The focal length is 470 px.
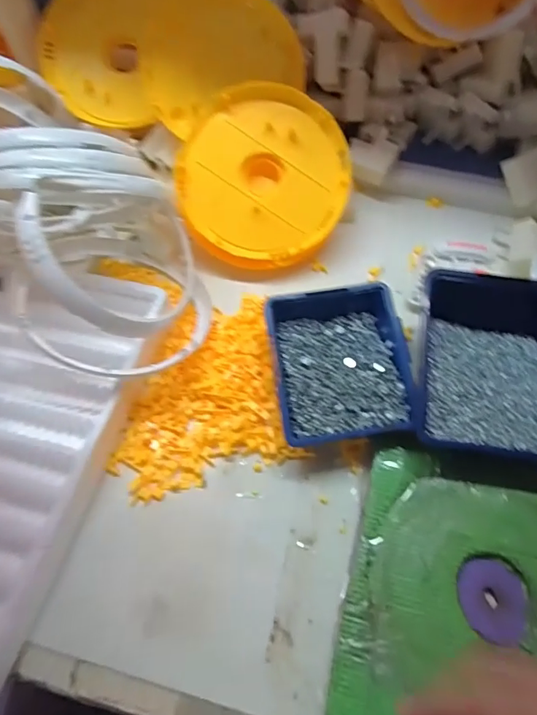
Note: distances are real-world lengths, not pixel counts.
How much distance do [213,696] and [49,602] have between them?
14.5 cm

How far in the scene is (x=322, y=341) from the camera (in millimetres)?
455

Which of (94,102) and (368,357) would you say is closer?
(368,357)

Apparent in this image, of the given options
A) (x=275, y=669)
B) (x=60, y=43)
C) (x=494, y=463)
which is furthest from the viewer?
(x=60, y=43)

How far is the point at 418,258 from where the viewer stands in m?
0.527

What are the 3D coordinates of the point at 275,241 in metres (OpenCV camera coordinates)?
(0.010, -0.129, 0.513)

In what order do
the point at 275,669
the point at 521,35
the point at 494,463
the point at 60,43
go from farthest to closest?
the point at 60,43, the point at 521,35, the point at 494,463, the point at 275,669

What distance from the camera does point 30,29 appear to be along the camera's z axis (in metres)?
0.543

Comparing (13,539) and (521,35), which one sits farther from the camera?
(521,35)

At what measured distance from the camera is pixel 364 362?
440 mm

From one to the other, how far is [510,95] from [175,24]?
1.318 feet

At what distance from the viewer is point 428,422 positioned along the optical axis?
1.327 feet

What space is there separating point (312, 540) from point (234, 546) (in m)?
0.065

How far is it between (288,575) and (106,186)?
0.360m

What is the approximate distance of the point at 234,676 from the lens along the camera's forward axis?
0.368m

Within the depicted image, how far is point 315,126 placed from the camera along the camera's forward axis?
0.499 metres

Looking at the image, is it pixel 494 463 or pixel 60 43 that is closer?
pixel 494 463

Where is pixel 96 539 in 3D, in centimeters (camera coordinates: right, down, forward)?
(-14.2, 15.0, 41.5)

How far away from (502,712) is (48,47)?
0.734 meters

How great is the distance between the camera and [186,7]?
1.603 feet

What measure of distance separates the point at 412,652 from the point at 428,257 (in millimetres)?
379

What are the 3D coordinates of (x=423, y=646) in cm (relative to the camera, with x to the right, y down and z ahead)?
(11.4, 20.9, 35.5)

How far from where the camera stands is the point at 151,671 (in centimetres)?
37.5
